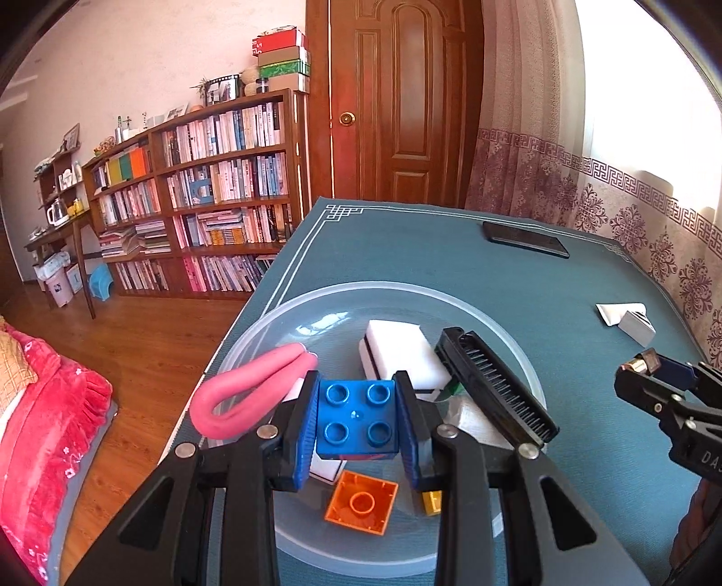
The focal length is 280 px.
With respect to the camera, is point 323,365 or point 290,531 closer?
point 290,531

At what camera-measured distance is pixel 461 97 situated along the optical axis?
3.150 ft

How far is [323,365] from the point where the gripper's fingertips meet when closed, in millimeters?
91

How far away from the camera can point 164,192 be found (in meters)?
1.16

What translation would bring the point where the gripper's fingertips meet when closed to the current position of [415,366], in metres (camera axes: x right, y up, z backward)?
(0.038, -0.003, -0.041)

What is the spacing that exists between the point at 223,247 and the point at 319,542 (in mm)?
1520

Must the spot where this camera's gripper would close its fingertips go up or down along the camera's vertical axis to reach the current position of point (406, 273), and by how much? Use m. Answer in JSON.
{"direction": "up", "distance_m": 0.077}

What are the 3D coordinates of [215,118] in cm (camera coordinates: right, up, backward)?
(-67.7, 91.3, -97.3)

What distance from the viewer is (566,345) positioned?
0.753 feet

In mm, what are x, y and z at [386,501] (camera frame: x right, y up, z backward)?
(16, -102, -120)

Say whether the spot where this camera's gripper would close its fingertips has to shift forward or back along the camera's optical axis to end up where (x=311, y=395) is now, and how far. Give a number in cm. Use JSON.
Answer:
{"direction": "back", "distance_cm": 3.2}

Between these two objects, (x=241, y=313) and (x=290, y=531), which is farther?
(x=241, y=313)

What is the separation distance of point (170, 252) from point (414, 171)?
4.697 ft

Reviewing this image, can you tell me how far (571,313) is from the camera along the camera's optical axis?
0.27 meters

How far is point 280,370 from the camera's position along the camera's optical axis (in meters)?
0.18

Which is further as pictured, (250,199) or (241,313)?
(250,199)

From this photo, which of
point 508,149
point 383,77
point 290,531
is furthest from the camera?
point 383,77

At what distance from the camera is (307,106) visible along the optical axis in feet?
3.47

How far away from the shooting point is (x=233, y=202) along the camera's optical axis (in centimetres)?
121.6

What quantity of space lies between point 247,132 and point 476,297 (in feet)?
4.14

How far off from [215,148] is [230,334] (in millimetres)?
1281

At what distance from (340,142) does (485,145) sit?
678mm

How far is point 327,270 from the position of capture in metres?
0.34

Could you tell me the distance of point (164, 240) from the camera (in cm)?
133.8

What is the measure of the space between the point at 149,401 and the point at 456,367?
1.29 meters

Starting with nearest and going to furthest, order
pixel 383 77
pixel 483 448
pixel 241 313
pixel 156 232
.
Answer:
pixel 483 448 → pixel 241 313 → pixel 383 77 → pixel 156 232

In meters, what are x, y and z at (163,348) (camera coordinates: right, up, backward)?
(-1.010, -0.213, -1.189)
